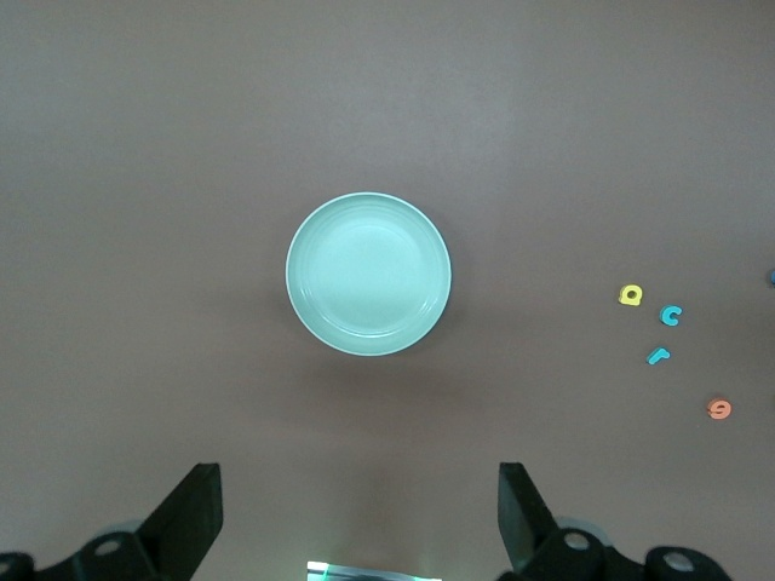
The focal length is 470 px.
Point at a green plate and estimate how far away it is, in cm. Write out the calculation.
Position in the image: (367, 266)
Opposite edges: (286, 274), (451, 274)
Size in the image = 451 − 286 = 165 px
Actual size ≈ 19.8 cm
Depth = focal length × actual size ÷ size in the image = 470 × 19.8 ÷ 165 = 56.4 cm
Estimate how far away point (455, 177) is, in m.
0.558
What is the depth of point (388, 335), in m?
0.588
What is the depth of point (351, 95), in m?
0.543
